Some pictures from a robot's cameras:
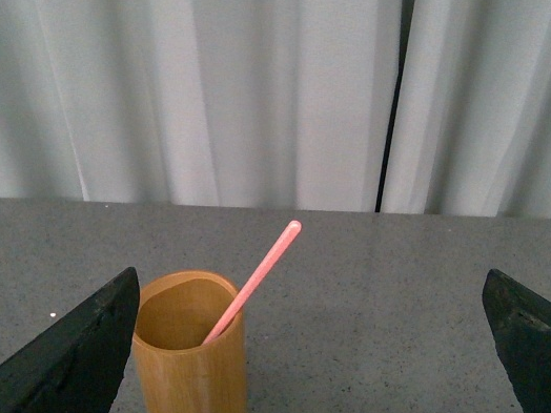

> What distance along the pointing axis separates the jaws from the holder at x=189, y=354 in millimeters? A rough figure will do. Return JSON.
{"estimate_mm": 97}
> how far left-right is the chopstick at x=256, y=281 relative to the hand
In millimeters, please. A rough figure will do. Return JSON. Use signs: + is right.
{"right_mm": -17}
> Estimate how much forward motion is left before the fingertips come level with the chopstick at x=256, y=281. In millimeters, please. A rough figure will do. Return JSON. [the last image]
{"estimate_mm": 129}
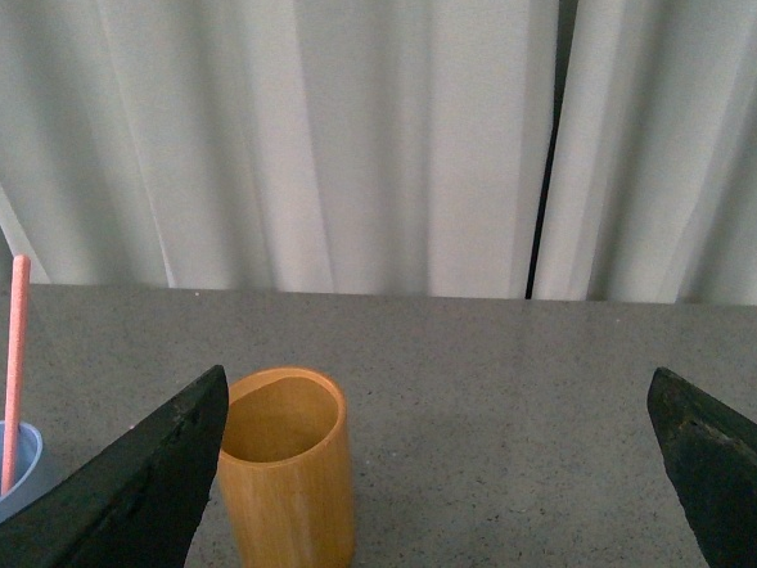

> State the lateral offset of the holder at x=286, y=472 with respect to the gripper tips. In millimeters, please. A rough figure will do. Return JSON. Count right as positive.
{"right_mm": -59}
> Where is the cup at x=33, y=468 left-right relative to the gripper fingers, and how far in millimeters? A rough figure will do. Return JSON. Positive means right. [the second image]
{"right_mm": -216}
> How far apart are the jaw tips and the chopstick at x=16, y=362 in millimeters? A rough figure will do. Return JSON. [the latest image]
{"estimate_mm": 318}
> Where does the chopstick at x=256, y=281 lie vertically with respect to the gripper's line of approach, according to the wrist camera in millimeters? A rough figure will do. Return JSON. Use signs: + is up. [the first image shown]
{"up_mm": -120}
